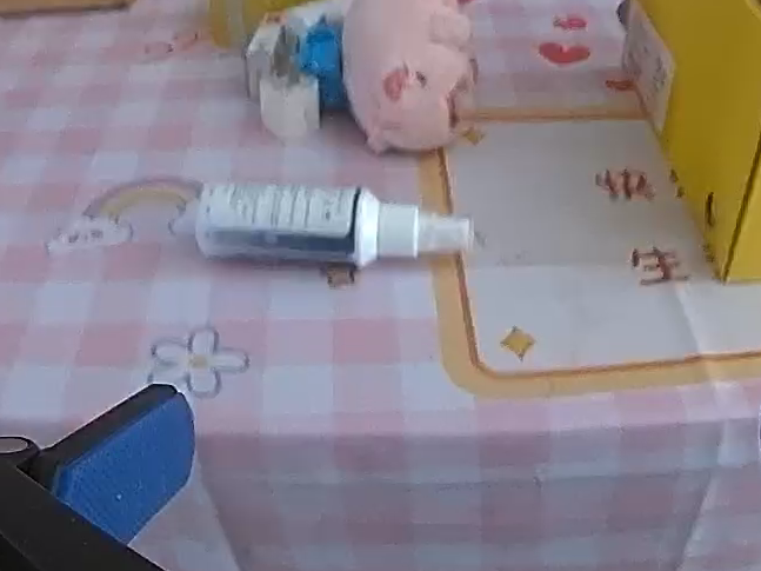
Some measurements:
If you crop this photo a little at a time from the bottom edge, which of the spray bottle at (326, 223) or the pink plush pig gets cut off first?
Answer: The spray bottle.
In top-left-origin pixel coordinates, is the y of the spray bottle at (326, 223) minus the y of the pink plush pig positive or negative?
Answer: Positive.
